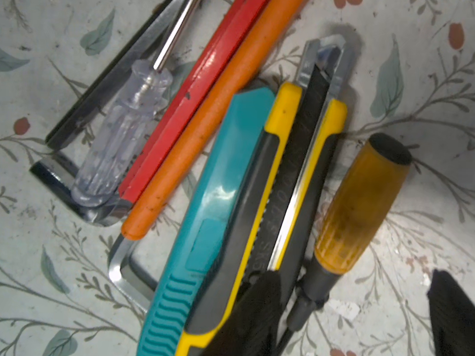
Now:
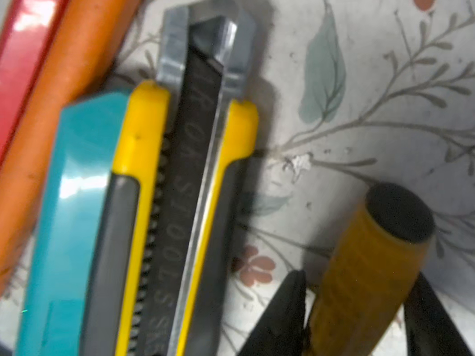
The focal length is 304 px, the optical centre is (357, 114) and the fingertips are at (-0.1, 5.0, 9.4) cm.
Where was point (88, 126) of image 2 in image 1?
[247, 106]
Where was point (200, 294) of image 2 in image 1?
[295, 228]
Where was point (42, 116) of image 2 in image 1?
[219, 99]
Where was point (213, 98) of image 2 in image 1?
[322, 95]
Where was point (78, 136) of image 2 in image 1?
[240, 112]
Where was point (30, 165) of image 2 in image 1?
[203, 130]
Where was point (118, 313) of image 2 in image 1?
[249, 228]
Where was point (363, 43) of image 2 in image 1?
[416, 67]
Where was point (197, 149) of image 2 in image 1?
[308, 127]
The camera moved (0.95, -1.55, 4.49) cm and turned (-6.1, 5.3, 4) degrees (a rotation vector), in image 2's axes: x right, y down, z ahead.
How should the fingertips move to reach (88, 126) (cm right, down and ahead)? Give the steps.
In image 1: (247, 106)
Lens distortion: small
Without the rotation = (247, 106) rotated by (6.1, -5.3, -4) degrees = (212, 82)
Shift in x = 212 - 88 = 124 px
Pixels from centre = 212 - 357 = -145 px
Depth = (focal length * move right - pixels from centre * move ahead) / shift = (304 * 0.95 - (-145) * 4.49) / 124 = (288.8 - (-651.05)) / 124 = 939.85 / 124 = 7.6 cm
Right of the camera = (x - centre x) * depth / focal length = (88 - 357) * 7.6 / 304 = -6.7 cm
Down from the camera = (y - centre y) * depth / focal length = (126 - 114) * 7.6 / 304 = 0.3 cm
From the fingertips = (right, down, depth) - fingertips = (-6.7, 0.3, 7.6) - (-0.1, 5.0, 9.4) = (-6.6, -4.7, -1.8) cm
Would closing now pinch that exact spot? no
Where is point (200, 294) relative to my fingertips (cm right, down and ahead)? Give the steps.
In image 1: (295, 228)
Lens distortion: small
Without the rotation = (295, 228) rotated by (6.1, -5.3, -4) degrees = (275, 199)
Shift in y = 199 - 294 = -95 px
Pixels from centre = 199 - 114 = 85 px
Depth = (focal length * move down - pixels from centre * move ahead) / shift = (304 * (-1.55) - 85 * 4.49) / (-95) = (-471.2 - 381.65) / (-95) = -852.85 / (-95) = 9.0 cm
Right of the camera ≈ -4.6 cm
Down from the camera ≈ 5.0 cm
From the fingertips = (right, down, depth) - fingertips = (-4.6, 5.0, 9.0) - (-0.1, 5.0, 9.4) = (-4.5, 0.0, -0.4) cm
Would closing now pinch that exact spot? maybe
